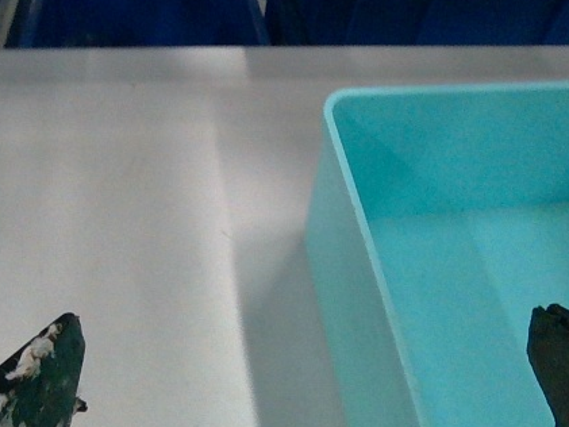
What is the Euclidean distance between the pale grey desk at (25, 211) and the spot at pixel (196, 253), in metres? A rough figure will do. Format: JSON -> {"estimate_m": 0.10}
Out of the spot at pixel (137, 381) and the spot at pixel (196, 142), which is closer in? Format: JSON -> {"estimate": "spot at pixel (137, 381)"}
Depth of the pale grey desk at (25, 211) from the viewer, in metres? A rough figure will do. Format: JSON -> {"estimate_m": 0.29}
